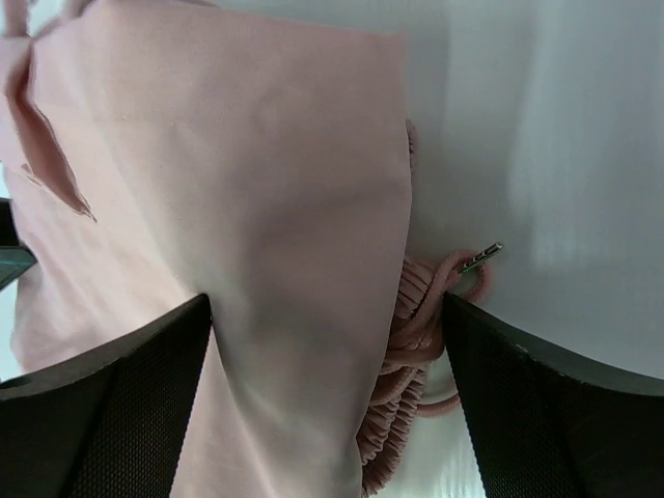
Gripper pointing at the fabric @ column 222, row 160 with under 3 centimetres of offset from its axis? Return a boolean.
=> false
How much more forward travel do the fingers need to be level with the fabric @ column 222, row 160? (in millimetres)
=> About 26 millimetres.
